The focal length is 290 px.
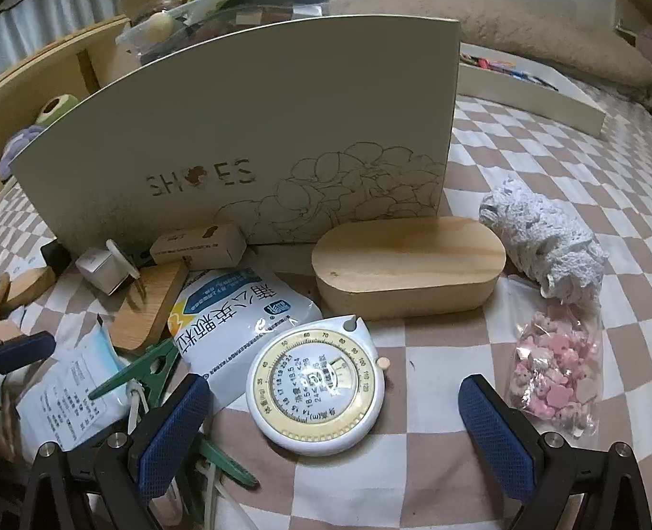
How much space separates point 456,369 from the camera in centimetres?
10.7

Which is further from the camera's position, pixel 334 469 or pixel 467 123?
pixel 467 123

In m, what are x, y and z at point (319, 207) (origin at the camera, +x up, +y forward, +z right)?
(0.028, 0.144, -0.003)

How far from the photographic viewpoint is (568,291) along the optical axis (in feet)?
0.33

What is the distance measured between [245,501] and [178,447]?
0.111ft

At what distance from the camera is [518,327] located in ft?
0.38

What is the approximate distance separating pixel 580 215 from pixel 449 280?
0.16m

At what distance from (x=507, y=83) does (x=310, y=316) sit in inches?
16.69

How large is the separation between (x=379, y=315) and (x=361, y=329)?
0.049 ft

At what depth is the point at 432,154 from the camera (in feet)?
0.38

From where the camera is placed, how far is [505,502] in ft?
0.21

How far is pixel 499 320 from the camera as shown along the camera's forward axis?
119mm

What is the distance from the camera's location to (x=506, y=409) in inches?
2.81

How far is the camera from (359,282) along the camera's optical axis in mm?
120

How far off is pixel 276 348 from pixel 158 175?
0.11 m

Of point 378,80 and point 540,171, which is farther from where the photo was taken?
point 540,171

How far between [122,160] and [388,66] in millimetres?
136

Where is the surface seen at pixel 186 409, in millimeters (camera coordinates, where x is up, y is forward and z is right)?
(-48, 84, -48)

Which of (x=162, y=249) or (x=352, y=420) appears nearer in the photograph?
(x=352, y=420)

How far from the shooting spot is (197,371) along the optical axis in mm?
108

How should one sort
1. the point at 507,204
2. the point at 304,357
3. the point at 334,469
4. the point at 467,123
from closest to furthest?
the point at 334,469
the point at 304,357
the point at 507,204
the point at 467,123

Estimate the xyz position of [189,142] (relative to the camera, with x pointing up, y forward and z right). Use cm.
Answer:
(5.8, 11.8, -6.3)

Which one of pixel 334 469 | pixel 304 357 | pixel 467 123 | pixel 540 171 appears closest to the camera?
pixel 334 469
